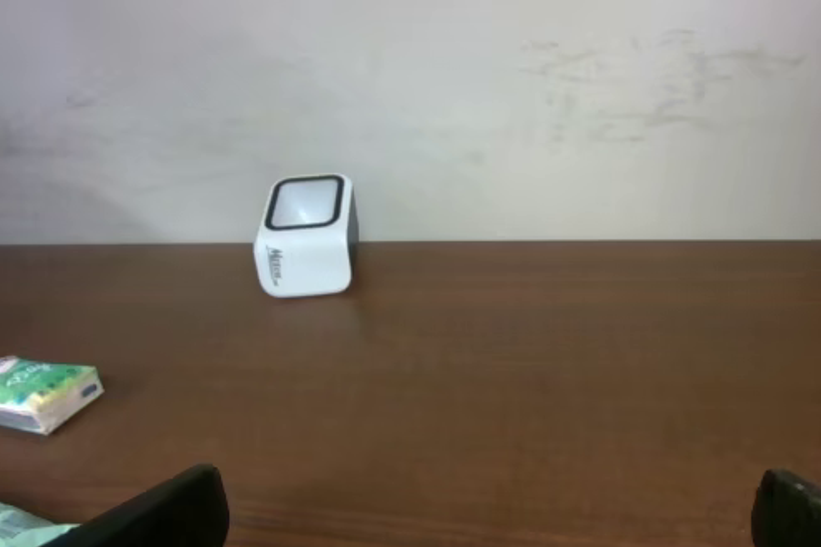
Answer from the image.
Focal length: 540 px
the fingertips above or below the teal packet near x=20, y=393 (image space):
below
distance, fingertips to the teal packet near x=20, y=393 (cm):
42.1
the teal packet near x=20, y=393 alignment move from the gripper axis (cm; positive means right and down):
(-32.2, 14.1)
